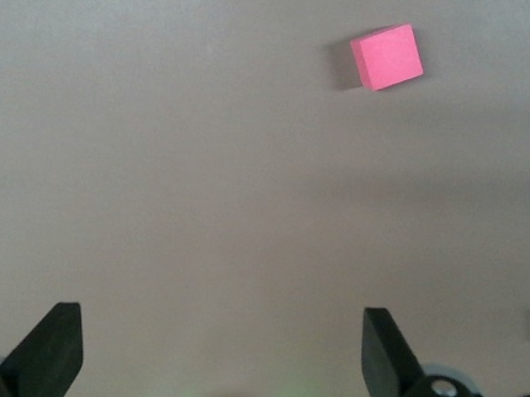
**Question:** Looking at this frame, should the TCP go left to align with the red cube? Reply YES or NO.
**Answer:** NO

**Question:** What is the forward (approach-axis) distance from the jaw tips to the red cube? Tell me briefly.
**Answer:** Approximately 39 cm.

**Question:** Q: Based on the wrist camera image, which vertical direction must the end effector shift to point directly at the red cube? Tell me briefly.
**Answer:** Needs to go up.

